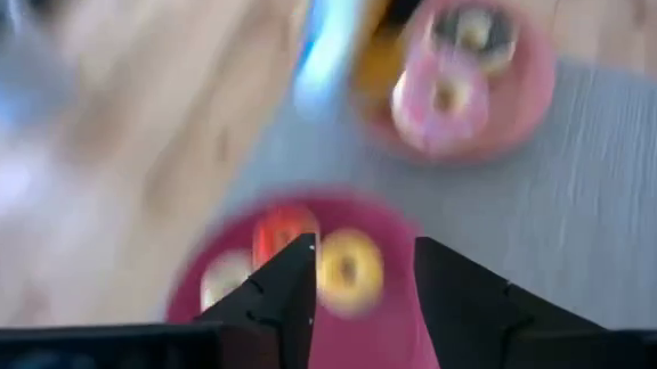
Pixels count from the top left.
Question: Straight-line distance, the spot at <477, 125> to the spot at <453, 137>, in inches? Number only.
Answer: 0.9

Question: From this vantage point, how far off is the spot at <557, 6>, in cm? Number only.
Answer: 49.6

